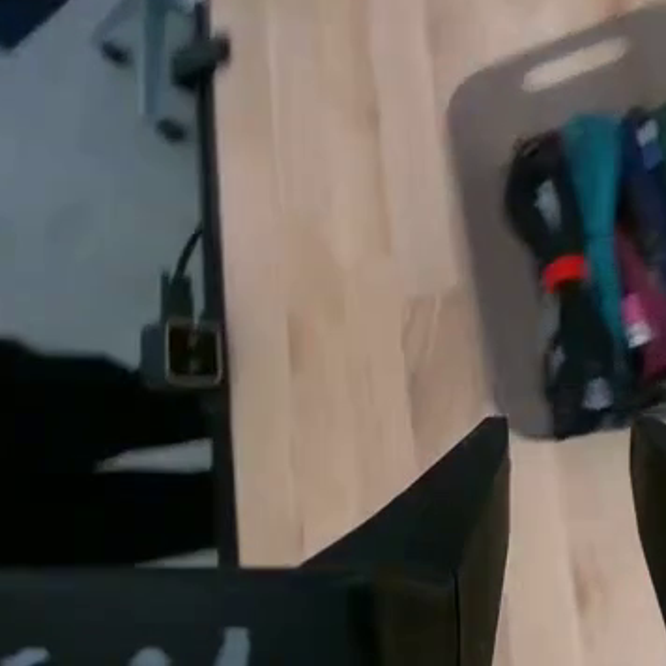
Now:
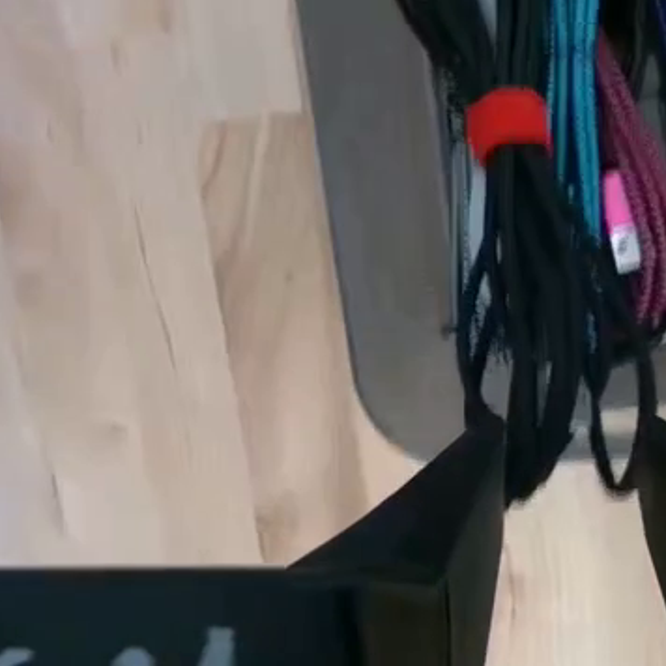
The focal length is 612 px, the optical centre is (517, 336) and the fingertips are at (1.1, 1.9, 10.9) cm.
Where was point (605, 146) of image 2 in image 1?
[624, 283]
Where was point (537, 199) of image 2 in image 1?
[579, 303]
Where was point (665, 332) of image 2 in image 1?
out of view
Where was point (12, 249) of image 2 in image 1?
[295, 383]
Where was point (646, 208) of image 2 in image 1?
[648, 311]
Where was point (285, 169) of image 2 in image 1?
[449, 320]
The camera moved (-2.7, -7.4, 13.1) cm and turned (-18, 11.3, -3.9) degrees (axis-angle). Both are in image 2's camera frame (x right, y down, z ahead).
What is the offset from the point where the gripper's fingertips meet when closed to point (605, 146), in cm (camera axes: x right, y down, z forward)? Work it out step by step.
In image 1: (624, 283)
Lens distortion: small
Without the rotation = (624, 283) rotated by (18, -11.3, 3.9) degrees = (515, 83)
Parallax in x = 515 - 605 = -90 px
Pixels from centre = 515 - 517 = -2 px
Depth = (focal length * move right - pixels from centre * move ahead) / parallax = (612 * (-2.7) - (-2) * 13.1) / (-90) = (-1652.4 - (-26.2)) / (-90) = -1626.2 / (-90) = 18.1 cm
Right of the camera = (x - centre x) * depth / focal length = (605 - 517) * 18.1 / 612 = 2.6 cm
Down from the camera = (y - centre y) * depth / focal length = (146 - 336) * 18.1 / 612 = -5.6 cm
Offset = (right, down, depth) - fingertips = (2.6, -5.6, 18.1) - (1.1, 1.9, 10.9) = (1.5, -7.5, 7.2) cm
Between the fingers? no
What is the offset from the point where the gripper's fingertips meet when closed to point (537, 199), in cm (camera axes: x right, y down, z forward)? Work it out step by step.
In image 1: (579, 303)
Lens distortion: small
Without the rotation = (579, 303) rotated by (18, -11.3, 3.9) degrees = (466, 100)
Parallax in y = 100 - 199 = -99 px
Pixels from centre = 100 - 336 = -236 px
Depth = (focal length * move down - pixels from centre * move ahead) / parallax = (612 * (-7.4) - (-236) * 13.1) / (-99) = (-4528.8 - (-3091.6)) / (-99) = -1437.2 / (-99) = 14.5 cm
Right of the camera = (x - centre x) * depth / focal length = (537 - 517) * 14.5 / 612 = 0.5 cm
Down from the camera = (y - centre y) * depth / focal length = (199 - 336) * 14.5 / 612 = -3.2 cm
Offset = (right, down, depth) - fingertips = (0.5, -3.2, 14.5) - (1.1, 1.9, 10.9) = (-0.6, -5.1, 3.6) cm
Between the fingers? no
